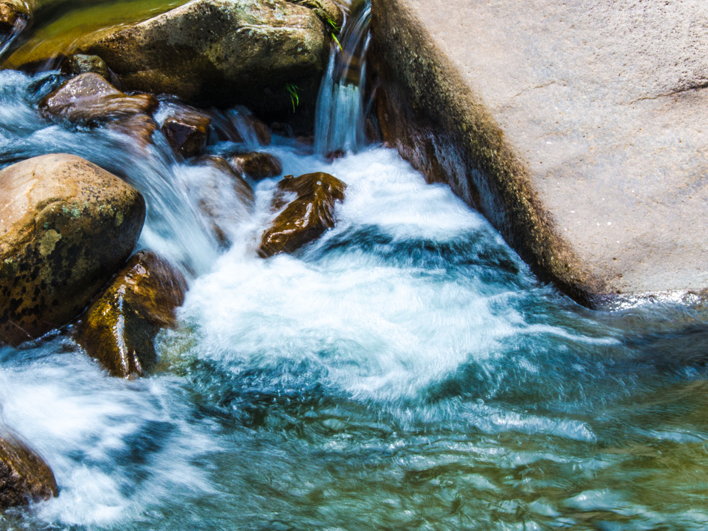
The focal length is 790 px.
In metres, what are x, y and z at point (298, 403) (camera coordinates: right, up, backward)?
(-0.25, -0.61, -3.48)

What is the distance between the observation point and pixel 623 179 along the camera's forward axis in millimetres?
4180

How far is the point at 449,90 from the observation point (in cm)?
463

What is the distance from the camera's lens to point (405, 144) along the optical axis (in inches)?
208

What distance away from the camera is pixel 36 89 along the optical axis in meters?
5.49

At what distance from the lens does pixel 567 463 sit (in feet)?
10.1

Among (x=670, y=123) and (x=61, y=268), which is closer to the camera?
(x=61, y=268)

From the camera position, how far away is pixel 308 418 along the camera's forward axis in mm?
3385

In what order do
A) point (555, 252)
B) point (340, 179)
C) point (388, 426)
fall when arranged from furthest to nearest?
1. point (340, 179)
2. point (555, 252)
3. point (388, 426)

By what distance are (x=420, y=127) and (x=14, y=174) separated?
250 centimetres

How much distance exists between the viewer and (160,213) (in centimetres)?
452

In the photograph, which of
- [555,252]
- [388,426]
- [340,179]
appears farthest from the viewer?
[340,179]

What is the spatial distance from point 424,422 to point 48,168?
216cm

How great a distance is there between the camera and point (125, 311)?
3.71 m

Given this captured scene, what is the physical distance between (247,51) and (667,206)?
107 inches

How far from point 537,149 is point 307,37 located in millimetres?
1889

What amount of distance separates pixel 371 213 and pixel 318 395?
1.72m

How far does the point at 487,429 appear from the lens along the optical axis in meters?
3.30

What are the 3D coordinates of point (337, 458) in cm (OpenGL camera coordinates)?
(-7, -77, -314)

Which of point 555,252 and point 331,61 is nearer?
point 555,252

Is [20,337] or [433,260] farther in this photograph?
[433,260]

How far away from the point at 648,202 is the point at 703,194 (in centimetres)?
26

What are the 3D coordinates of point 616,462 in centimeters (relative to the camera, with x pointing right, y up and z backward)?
(95, -73, -308)
